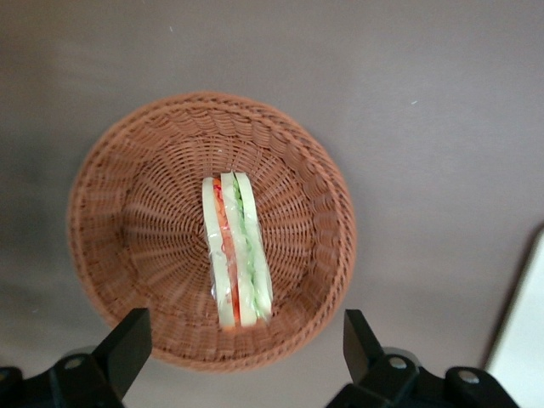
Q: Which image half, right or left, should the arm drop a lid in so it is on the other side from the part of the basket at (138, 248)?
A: right
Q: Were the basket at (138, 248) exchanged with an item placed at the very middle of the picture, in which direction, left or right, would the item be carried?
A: left
